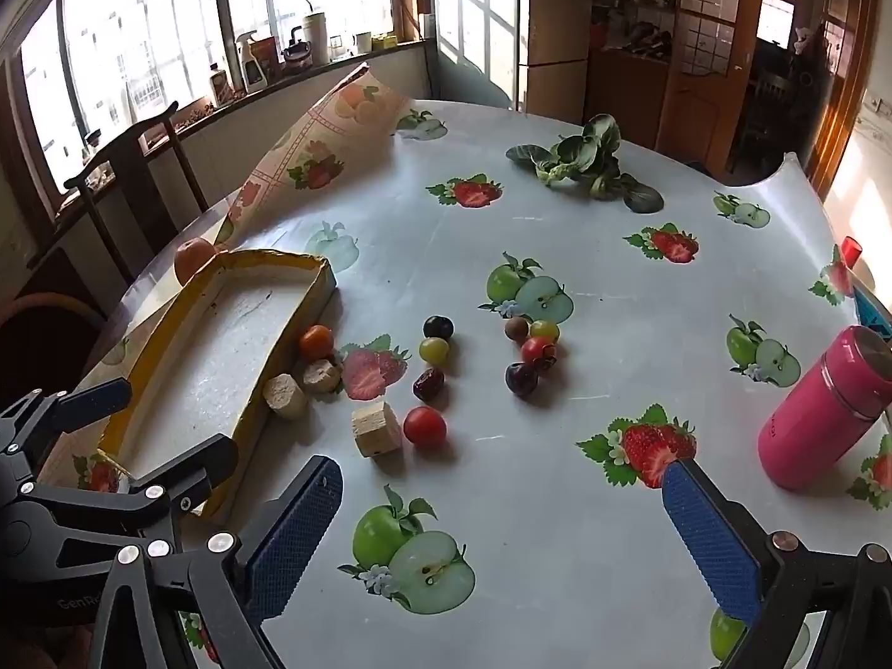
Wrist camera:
Prompt: The red tomato seen at (425, 427) is fixed in place; which horizontal direction should the yellow-rimmed white tray seen at (229, 333) be shifted to reach it?
Response: Right.

Prompt: Is the red tomato seen at (425, 427) narrower than a width of 1.8cm?
Response: No.

